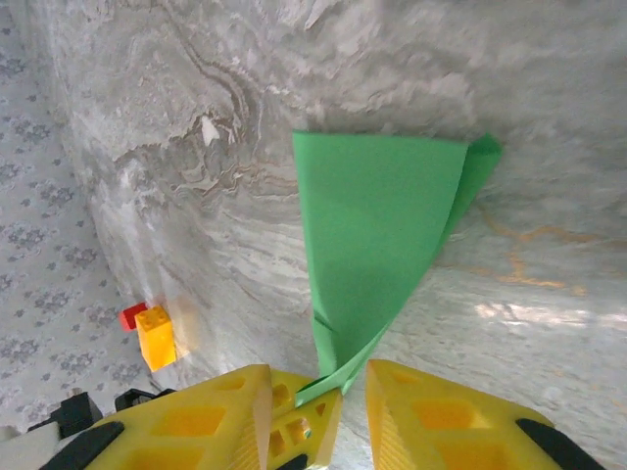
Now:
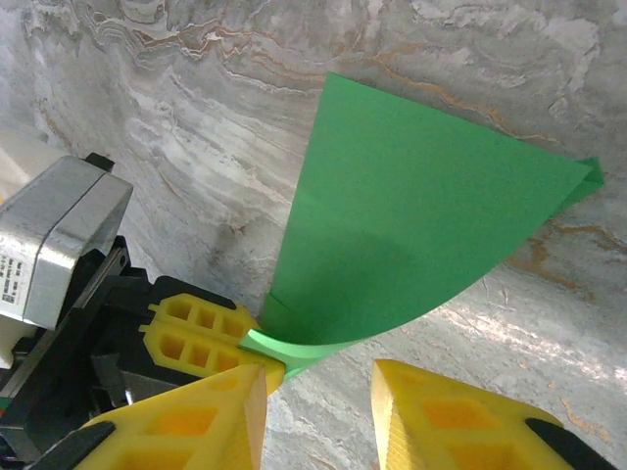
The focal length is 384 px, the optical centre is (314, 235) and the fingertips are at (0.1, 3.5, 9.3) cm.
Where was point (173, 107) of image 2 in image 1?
[232, 233]
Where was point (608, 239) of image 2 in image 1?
[562, 234]
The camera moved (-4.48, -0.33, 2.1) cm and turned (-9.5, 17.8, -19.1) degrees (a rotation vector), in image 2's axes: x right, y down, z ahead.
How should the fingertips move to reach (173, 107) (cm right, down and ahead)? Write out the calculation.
Same point in image 1: (232, 233)
Lens distortion: small
With the camera's turn undone = (232, 233) rotated by (9.5, -17.8, 19.1) degrees = (110, 112)
Parallax in x = 110 - 173 = -63 px
Pixels from centre = 110 - 314 = -204 px
Depth = (focal length * move right - pixels from centre * move ahead) / parallax = (384 * (-4.48) - (-204) * 2.1) / (-63) = (-1720.32 - (-428.4)) / (-63) = -1291.92 / (-63) = 20.5 cm
Right of the camera = (x - centre x) * depth / focal length = (173 - 314) * 20.5 / 384 = -7.5 cm
Down from the camera = (y - centre y) * depth / focal length = (107 - 235) * 20.5 / 384 = -6.8 cm
From the fingertips = (right, down, depth) - fingertips = (-7.5, -6.8, 20.5) - (0.1, 3.5, 9.3) = (-7.6, -10.3, 11.2) cm
Between the fingers? no
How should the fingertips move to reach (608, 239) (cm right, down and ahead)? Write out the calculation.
Same point in image 1: (562, 234)
Lens distortion: small
With the camera's turn undone = (562, 234) rotated by (9.5, -17.8, 19.1) degrees = (417, 228)
Parallax in x = 417 - 608 = -191 px
Pixels from centre = 417 - 314 = 103 px
Depth = (focal length * move right - pixels from centre * move ahead) / parallax = (384 * (-4.48) - 103 * 2.1) / (-191) = (-1720.32 - 216.3) / (-191) = -1936.62 / (-191) = 10.1 cm
Right of the camera = (x - centre x) * depth / focal length = (608 - 314) * 10.1 / 384 = 7.7 cm
Down from the camera = (y - centre y) * depth / focal length = (239 - 235) * 10.1 / 384 = 0.1 cm
From the fingertips = (right, down, depth) - fingertips = (7.7, 0.1, 10.1) - (0.1, 3.5, 9.3) = (7.6, -3.4, 0.8) cm
Between the fingers? no
